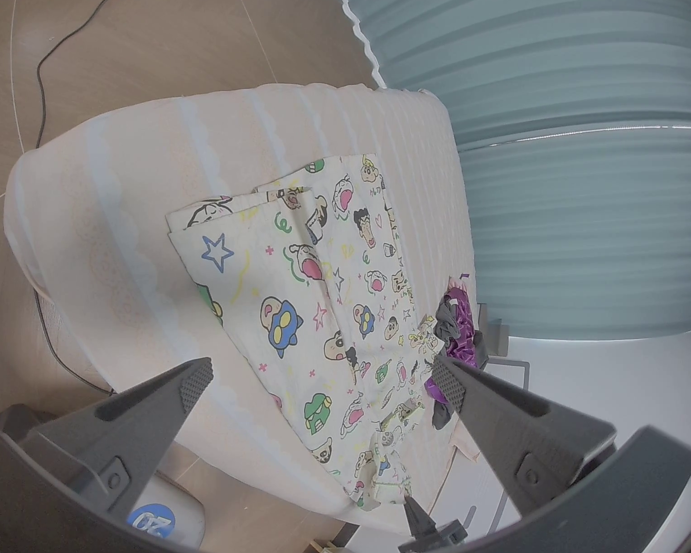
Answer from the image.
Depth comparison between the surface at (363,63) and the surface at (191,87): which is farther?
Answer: The surface at (363,63).
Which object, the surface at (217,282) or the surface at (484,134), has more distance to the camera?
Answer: The surface at (484,134).
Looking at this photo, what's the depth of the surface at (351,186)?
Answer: Approximately 30 centimetres.
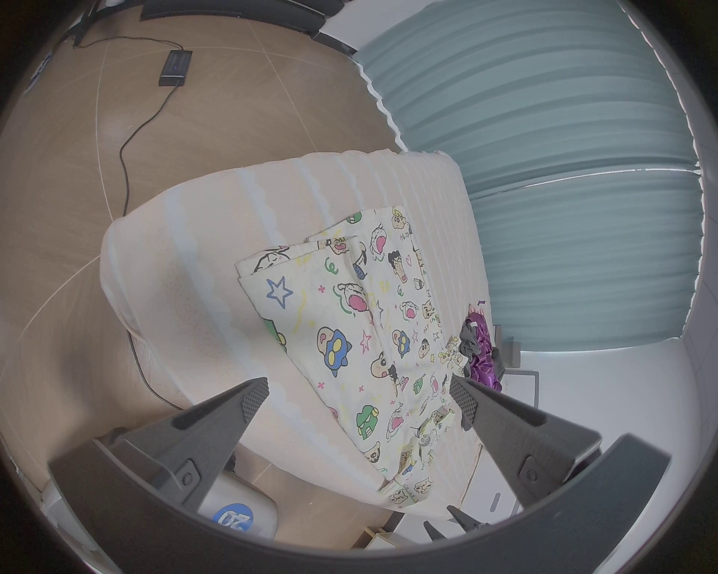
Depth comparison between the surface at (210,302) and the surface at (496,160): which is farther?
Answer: The surface at (496,160).
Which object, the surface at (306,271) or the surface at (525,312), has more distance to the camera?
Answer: The surface at (525,312).
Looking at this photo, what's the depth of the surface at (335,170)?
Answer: Approximately 25 centimetres.
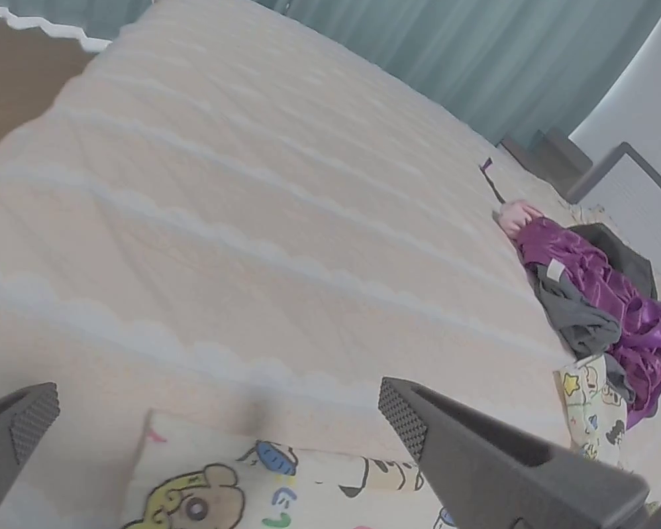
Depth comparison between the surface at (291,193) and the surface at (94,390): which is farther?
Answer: The surface at (291,193).
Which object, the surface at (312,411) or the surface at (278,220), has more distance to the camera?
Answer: The surface at (278,220).
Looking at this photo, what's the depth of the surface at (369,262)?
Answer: Approximately 26 centimetres.
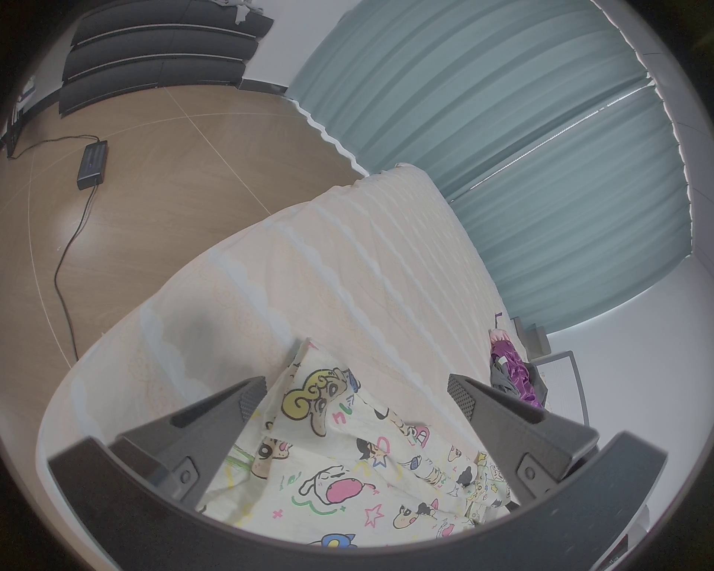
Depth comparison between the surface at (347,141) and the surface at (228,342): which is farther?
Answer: The surface at (347,141).
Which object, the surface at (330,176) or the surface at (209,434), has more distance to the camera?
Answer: The surface at (330,176).
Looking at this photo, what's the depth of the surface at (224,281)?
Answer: Approximately 13 centimetres.
